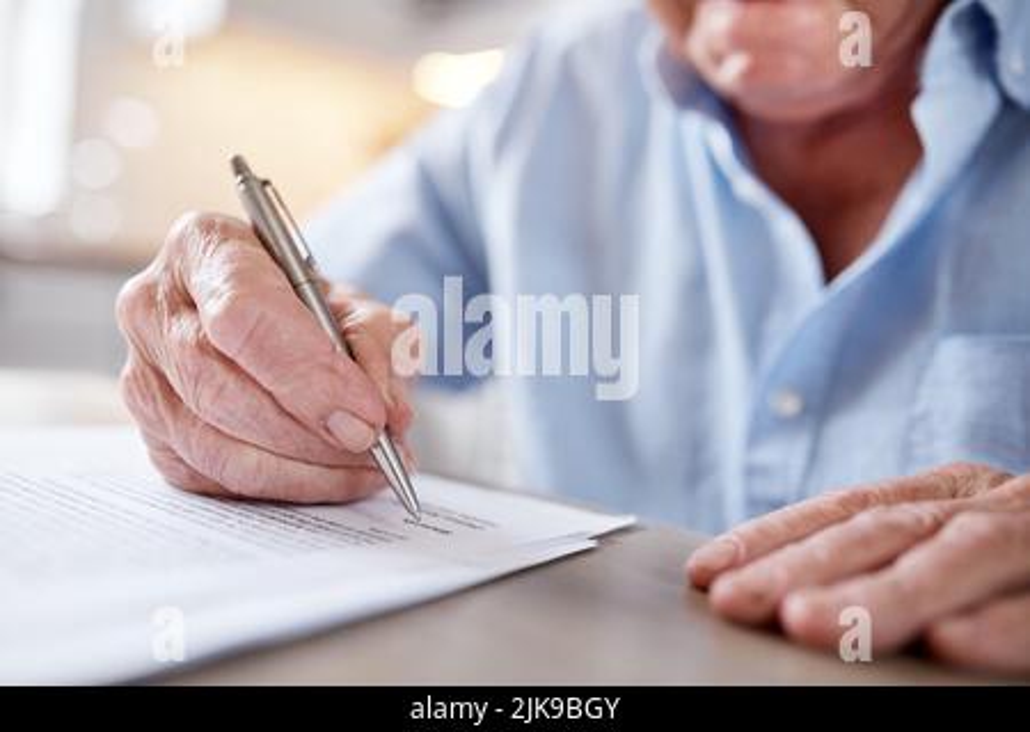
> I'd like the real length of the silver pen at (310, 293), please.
approximately 0.130 meters
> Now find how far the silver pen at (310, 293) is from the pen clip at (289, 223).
approximately 0.029 meters
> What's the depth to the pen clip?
approximately 0.438 meters
